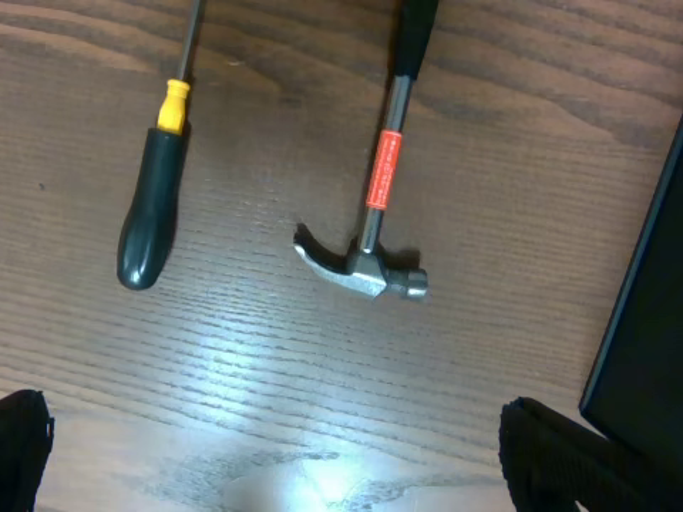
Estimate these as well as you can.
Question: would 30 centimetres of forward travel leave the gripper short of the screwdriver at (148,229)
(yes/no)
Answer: No.

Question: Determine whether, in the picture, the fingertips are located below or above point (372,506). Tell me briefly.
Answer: The fingertips appear above point (372,506) in the picture.

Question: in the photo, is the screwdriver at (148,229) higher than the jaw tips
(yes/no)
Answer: Yes.

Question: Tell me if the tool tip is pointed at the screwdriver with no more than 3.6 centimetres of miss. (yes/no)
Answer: No.

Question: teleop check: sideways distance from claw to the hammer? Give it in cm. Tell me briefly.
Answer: Looks like 4.0 centimetres to the right.

